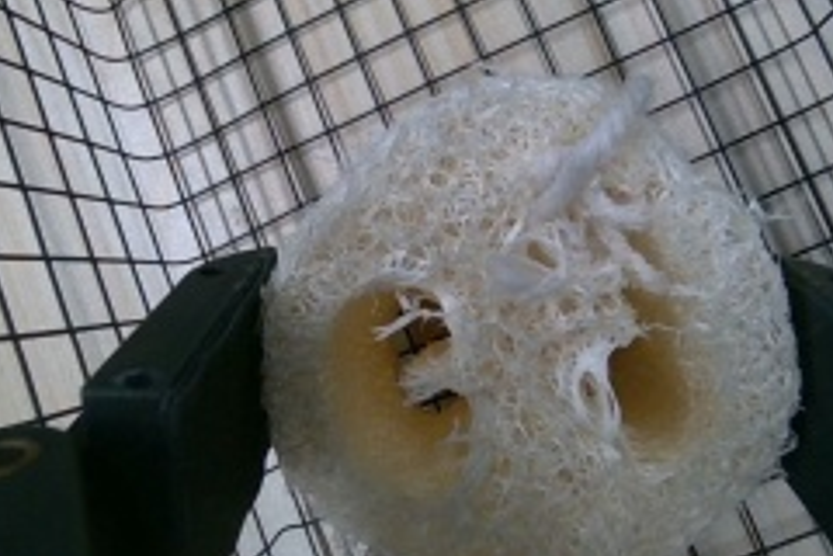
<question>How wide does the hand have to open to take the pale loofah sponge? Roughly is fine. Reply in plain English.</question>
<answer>To fit around the pale loofah sponge, the fingers should spread 50 millimetres.</answer>
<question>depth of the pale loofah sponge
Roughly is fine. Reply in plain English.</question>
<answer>The distance between the camera and the pale loofah sponge comes out to 72 millimetres.</answer>
